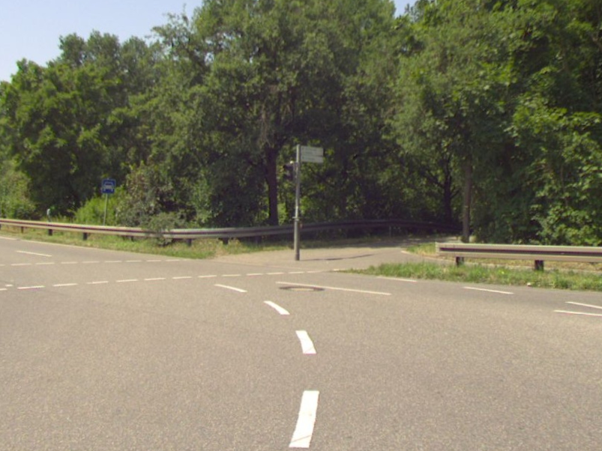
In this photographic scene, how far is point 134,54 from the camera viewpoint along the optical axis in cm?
7389

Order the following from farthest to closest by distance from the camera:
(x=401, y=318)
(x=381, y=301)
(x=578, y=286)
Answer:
(x=578, y=286)
(x=381, y=301)
(x=401, y=318)

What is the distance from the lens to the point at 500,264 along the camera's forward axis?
19892 millimetres

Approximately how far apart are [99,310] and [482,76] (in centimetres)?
1327

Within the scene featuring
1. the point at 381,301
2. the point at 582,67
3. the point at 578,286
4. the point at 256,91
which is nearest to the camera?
the point at 381,301

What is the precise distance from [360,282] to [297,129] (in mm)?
11699

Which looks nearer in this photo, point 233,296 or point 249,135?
point 233,296

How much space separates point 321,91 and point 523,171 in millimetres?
11345

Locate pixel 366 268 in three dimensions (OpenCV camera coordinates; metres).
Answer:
(1.77, 1.12, 20.44)

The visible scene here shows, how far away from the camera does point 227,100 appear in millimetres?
26183

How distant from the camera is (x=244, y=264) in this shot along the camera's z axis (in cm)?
2314

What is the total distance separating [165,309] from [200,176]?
17546 millimetres

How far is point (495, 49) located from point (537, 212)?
4.98 meters

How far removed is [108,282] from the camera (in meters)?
15.5

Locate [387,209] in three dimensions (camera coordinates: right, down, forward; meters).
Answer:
(3.98, -0.76, 35.09)

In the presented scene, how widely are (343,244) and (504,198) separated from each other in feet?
26.1

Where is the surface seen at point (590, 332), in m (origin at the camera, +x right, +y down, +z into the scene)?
(3.38, 1.22, 9.01)

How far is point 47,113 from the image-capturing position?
124 feet

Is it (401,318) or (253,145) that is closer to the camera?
(401,318)

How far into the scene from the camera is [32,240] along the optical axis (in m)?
35.3

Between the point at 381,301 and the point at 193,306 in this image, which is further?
the point at 381,301

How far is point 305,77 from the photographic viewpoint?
25.5 meters

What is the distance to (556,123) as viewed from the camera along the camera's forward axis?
1950cm
